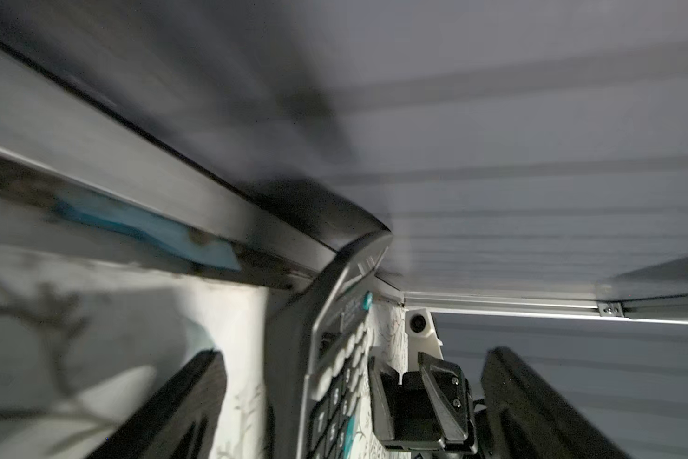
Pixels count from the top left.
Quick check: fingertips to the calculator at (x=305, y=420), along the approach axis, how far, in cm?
1.3 centimeters
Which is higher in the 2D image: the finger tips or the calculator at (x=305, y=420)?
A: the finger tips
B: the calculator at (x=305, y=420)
A
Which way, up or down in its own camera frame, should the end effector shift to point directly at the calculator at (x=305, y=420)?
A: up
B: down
B
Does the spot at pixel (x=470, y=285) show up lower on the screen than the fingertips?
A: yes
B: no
B
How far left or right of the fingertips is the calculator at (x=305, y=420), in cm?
left: 1.8 centimeters
